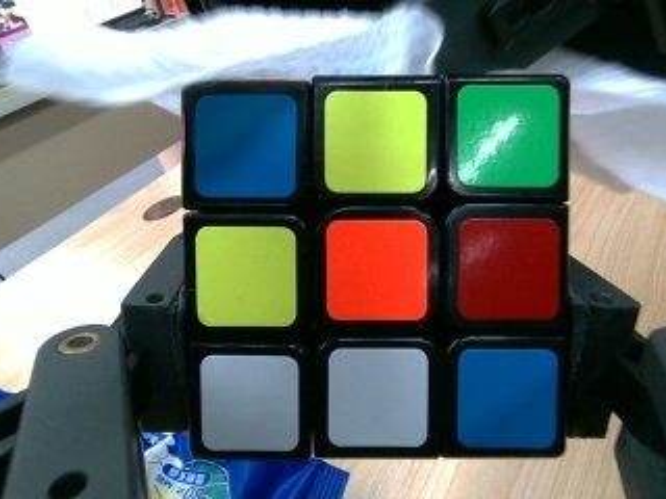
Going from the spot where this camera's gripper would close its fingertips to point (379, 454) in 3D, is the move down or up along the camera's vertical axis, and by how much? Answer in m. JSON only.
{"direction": "down", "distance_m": 0.032}

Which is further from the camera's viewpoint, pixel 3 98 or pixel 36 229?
pixel 36 229

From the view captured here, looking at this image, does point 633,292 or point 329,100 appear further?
point 633,292

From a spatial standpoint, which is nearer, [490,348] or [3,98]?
[490,348]

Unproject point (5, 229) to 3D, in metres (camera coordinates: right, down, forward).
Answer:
(-1.024, -0.062, 1.345)

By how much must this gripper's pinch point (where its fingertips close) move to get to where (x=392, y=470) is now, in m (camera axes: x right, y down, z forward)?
(0.022, 0.092, 0.081)

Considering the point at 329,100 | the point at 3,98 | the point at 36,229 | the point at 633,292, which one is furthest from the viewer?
the point at 36,229

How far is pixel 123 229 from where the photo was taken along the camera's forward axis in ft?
1.513

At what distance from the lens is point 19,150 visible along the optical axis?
1.347 m

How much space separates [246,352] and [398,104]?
1.82 inches

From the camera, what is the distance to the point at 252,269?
0.072 m

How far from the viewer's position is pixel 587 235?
28.1 centimetres

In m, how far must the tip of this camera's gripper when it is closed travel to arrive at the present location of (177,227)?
0.355

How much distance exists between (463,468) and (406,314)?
0.475 ft

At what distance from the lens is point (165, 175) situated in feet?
1.830

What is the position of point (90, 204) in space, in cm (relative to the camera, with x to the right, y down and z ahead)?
(-86.0, -15.9, 154.9)

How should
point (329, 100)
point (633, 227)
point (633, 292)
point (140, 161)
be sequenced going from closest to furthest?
point (329, 100), point (633, 292), point (633, 227), point (140, 161)

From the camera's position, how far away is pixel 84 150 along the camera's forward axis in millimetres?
1505

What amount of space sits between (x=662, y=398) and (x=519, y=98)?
47 mm

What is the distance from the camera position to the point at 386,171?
0.235 ft

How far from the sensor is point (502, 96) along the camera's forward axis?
0.232ft

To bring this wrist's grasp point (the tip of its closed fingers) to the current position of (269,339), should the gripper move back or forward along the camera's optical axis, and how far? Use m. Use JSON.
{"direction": "back", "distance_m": 0.038}

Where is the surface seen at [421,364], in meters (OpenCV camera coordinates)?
(0.014, 0.018, 0.073)

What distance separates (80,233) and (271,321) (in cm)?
49.0

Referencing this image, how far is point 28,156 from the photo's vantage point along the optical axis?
4.494 ft

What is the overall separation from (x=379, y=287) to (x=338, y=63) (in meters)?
0.062
